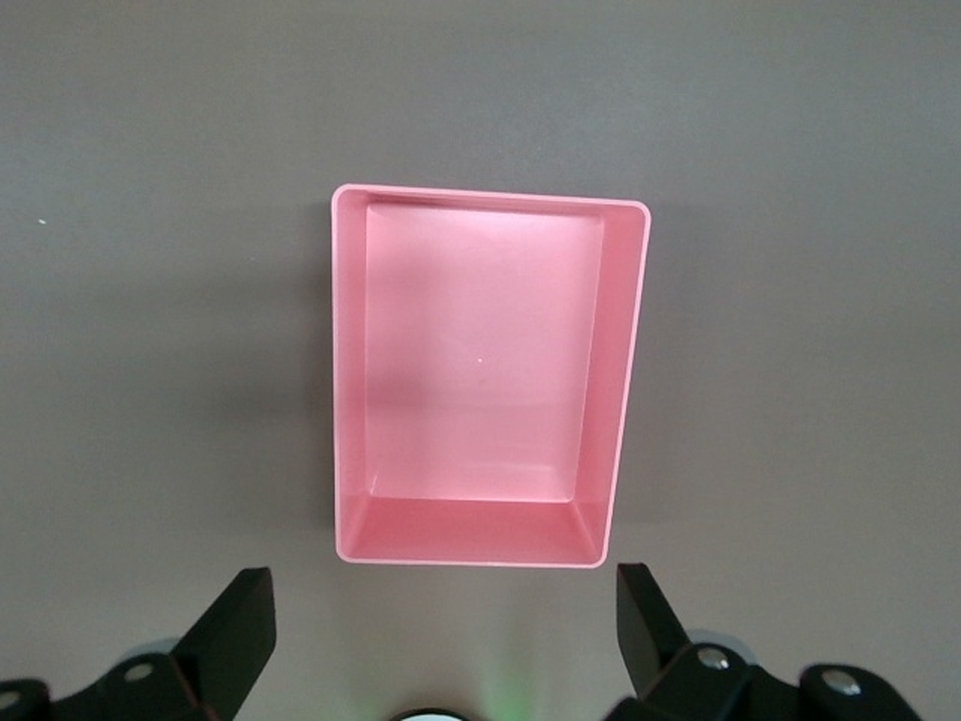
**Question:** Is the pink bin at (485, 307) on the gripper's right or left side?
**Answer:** right

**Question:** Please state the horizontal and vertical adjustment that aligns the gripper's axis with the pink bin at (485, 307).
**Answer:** right 16 millimeters and up 67 millimeters

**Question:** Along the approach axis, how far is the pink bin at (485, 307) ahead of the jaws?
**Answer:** 401 millimeters

